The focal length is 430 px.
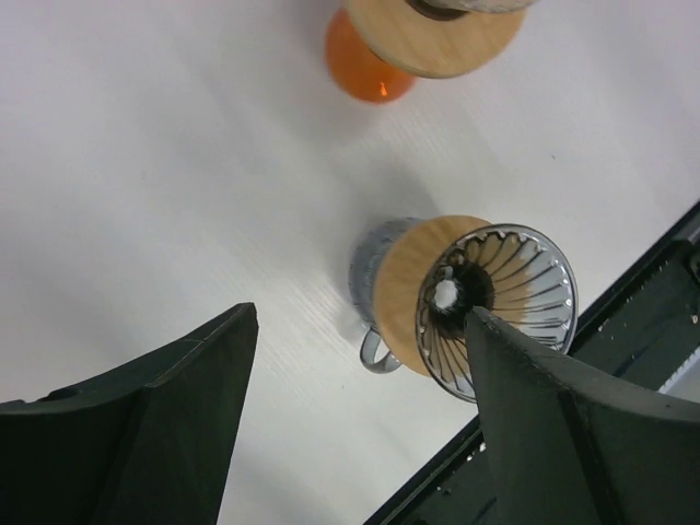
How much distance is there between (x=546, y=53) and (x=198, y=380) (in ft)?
1.501

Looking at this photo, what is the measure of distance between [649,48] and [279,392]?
0.517 meters

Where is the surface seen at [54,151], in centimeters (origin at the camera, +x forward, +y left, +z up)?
(32.6, 23.3, 8.6)

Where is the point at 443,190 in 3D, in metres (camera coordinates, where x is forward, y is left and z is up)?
(0.409, -0.084, 0.069)

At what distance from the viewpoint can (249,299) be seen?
0.375 m

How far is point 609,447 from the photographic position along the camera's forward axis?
0.062m

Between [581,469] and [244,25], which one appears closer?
[581,469]

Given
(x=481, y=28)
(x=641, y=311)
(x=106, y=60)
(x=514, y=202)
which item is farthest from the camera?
(x=641, y=311)

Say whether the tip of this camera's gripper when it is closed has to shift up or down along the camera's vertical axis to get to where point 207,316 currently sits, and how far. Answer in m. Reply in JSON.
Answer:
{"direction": "down", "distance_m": 0.027}

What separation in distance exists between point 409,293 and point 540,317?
0.293ft

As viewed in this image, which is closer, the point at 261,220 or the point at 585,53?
the point at 261,220

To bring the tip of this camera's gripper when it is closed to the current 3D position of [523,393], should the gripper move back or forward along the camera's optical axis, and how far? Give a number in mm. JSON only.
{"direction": "back", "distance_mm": 55}

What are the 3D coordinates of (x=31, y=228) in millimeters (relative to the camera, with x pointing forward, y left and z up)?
(328, 252, 27)

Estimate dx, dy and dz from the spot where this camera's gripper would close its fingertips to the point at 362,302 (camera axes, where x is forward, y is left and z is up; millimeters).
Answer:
(221, -5, -15)

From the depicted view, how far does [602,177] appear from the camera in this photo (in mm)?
451

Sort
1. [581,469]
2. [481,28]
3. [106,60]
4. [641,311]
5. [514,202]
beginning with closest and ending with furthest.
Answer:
[581,469] < [481,28] < [106,60] < [514,202] < [641,311]

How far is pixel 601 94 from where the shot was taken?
0.440 meters

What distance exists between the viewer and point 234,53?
350mm

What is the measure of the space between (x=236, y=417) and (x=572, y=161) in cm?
43.4

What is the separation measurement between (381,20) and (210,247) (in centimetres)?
22.2

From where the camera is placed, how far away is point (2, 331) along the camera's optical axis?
33.1cm

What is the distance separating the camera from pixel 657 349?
19.23 inches

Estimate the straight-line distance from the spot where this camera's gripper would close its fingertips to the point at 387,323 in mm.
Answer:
149

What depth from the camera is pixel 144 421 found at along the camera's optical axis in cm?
7.5

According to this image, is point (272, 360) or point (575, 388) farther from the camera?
point (272, 360)

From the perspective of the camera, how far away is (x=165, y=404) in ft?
0.269

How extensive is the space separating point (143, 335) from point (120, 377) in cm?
30.5
